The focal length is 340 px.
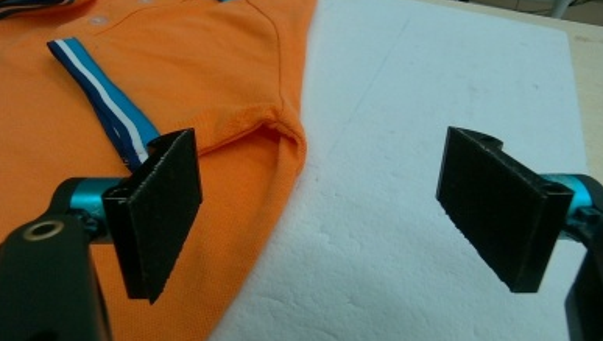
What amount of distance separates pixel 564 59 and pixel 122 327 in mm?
326

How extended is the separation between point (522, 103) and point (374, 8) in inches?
6.29

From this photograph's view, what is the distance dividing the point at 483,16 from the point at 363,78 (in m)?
0.167

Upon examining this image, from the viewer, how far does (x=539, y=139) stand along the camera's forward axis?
0.630 ft

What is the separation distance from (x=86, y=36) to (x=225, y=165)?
0.164m

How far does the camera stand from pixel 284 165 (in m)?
0.154

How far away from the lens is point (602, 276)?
0.065m

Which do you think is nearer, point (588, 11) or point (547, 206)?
point (547, 206)

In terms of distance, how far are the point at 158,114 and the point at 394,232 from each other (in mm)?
134

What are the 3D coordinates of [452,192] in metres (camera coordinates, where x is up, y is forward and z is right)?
(-0.007, 0.103, 0.045)

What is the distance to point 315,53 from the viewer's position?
0.248 meters

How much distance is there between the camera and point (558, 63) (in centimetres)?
25.4

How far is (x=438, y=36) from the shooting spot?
0.276m

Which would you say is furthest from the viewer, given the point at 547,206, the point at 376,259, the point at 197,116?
the point at 197,116

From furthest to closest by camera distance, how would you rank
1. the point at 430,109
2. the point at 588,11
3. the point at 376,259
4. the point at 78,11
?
the point at 588,11, the point at 78,11, the point at 430,109, the point at 376,259

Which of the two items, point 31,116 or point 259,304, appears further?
point 31,116

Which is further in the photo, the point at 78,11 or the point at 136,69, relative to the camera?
the point at 78,11

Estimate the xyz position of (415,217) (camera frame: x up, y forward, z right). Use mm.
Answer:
(-21, 151, 50)

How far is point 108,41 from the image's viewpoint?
231mm

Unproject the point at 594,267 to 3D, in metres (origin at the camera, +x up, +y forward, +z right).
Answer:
(-0.019, 0.068, 0.058)

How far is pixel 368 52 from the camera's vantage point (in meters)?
0.252

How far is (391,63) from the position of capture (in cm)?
24.3
